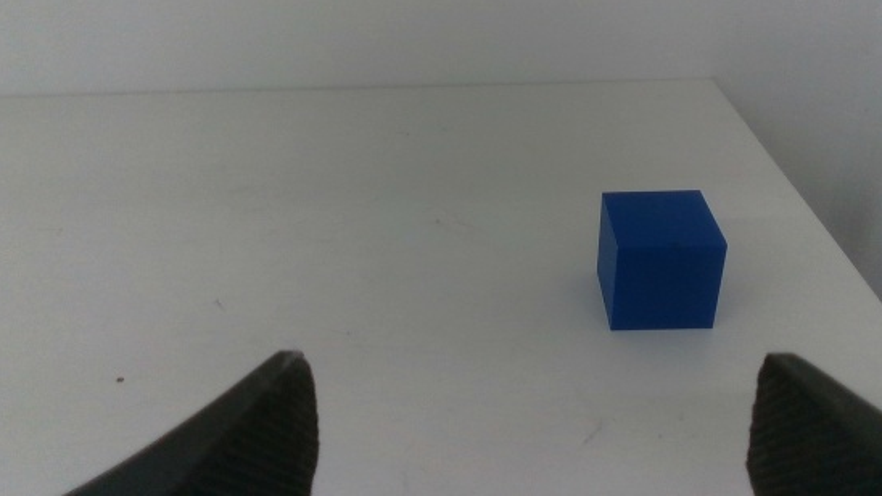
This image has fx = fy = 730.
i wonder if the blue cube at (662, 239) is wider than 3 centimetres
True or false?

True

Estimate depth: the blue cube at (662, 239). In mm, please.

343 millimetres

